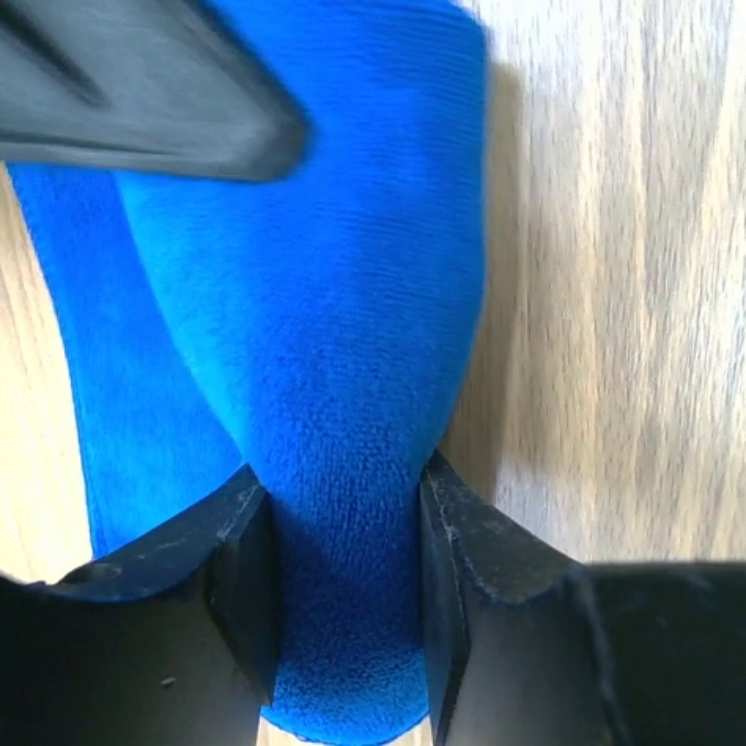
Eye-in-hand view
### Side of the blue cloth near <280, 326> with respect to the end effector: left or right?
left

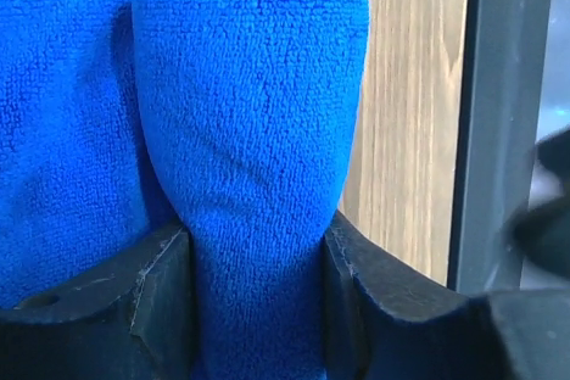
### Side of the blue cloth near <23, 88> with respect to the end effector: left or right?
left

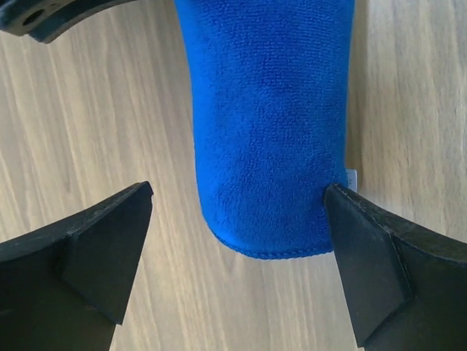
### Side of the blue cloth near <268, 44> with respect to the end effector: left or right?
right

